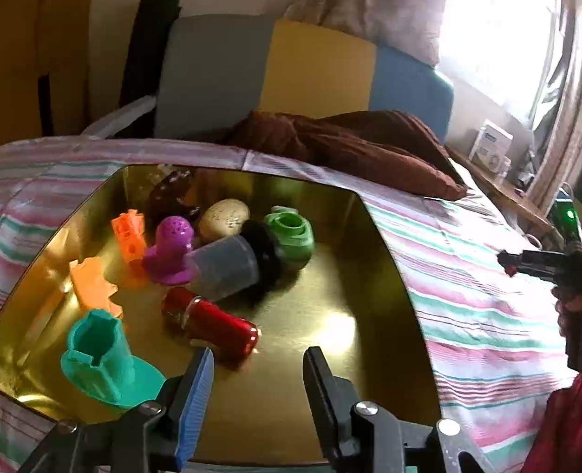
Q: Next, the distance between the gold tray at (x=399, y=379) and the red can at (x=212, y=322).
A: My estimate is 13.9 cm.
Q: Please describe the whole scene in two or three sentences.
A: An open container with a gold-coloured interior sits on a bed with striped bedding, and it holds small objects in green, orange, purple, grey and dark red. Behind it are a brown piece of soft fabric and a backdrop with grey, yellow and blue sections, with a bright window to the right. Black gripper fingers extend into view from the bottom edge, and some red fabric is visible at the lower right.
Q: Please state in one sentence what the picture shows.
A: The picture shows an open, gold-coloured container holding several small colourful objects, resting on a bed with striped bedding.
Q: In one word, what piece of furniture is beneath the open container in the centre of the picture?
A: Bed
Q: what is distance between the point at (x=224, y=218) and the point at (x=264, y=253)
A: Approximately 7.0 cm.
